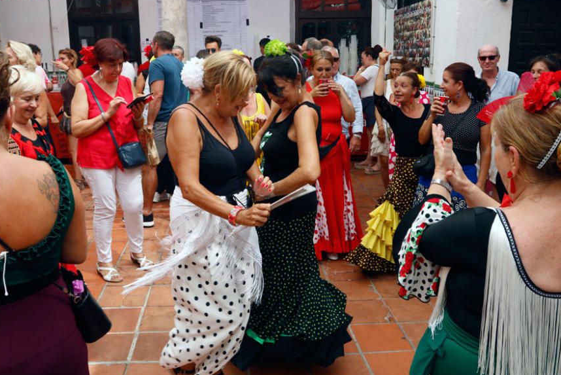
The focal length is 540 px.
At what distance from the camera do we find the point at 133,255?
4.61 meters

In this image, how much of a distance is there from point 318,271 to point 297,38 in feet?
28.7

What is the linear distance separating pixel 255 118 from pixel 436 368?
3.14 metres

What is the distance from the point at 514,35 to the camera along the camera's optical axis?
703cm

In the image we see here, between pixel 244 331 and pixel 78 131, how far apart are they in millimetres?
2132

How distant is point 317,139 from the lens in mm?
3208

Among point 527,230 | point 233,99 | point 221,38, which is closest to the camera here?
point 527,230

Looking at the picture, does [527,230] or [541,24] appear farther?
[541,24]

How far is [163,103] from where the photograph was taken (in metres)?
5.80

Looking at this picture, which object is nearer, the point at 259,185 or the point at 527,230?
the point at 527,230

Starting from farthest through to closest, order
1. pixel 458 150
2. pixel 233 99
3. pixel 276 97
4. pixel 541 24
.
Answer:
pixel 541 24, pixel 458 150, pixel 276 97, pixel 233 99

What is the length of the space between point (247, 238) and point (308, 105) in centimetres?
86

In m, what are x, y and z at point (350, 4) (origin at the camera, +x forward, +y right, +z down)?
(11.08, 1.46, -3.78)

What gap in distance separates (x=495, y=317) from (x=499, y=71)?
4.60 metres

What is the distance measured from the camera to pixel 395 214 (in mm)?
4323

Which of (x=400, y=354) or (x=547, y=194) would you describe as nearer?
(x=547, y=194)

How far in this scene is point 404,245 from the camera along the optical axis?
1878mm

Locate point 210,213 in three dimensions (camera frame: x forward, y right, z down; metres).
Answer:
(2.50, -0.33, 0.12)

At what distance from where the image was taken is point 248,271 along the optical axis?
272 cm

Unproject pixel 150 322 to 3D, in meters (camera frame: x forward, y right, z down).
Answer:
(3.63, -0.87, 0.90)

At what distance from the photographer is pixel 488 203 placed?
2.03 metres

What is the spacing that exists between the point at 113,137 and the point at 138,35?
784cm

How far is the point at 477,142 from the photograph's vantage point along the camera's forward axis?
3.99 metres
